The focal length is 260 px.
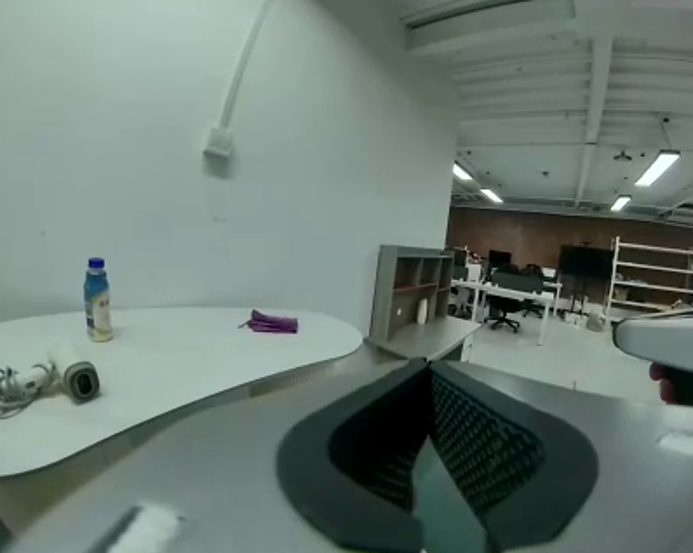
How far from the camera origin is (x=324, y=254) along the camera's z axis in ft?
4.553

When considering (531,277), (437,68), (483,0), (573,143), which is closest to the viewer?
(483,0)

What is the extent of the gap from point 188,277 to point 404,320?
1.560 meters

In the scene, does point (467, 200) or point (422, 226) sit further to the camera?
point (467, 200)

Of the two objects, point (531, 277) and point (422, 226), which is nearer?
point (422, 226)

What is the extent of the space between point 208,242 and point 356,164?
2.806 ft

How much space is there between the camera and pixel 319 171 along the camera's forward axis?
1.239m

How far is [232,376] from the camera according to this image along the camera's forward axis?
0.604 m

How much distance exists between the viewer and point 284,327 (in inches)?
35.42

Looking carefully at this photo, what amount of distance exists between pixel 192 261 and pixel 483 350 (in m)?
3.644

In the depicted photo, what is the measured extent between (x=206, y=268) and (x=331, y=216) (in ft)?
2.119

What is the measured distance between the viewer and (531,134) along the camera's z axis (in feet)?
8.257

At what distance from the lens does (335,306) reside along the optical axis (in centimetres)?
152.0

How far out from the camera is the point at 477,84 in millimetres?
1885

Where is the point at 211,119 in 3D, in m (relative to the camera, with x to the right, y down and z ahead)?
(-0.523, -0.542, 0.857)

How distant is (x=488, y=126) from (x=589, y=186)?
323.3 centimetres

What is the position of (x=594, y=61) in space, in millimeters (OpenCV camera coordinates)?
(1622, -1485, 895)

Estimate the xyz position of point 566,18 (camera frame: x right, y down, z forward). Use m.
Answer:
(1.079, -1.388, 0.652)

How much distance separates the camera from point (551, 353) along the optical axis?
3.126 meters

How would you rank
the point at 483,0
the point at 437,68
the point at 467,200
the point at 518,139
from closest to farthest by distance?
the point at 483,0 < the point at 437,68 < the point at 518,139 < the point at 467,200

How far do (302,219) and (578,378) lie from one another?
3.541 m

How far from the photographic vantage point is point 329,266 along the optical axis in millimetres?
1432

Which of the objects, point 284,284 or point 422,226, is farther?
point 422,226
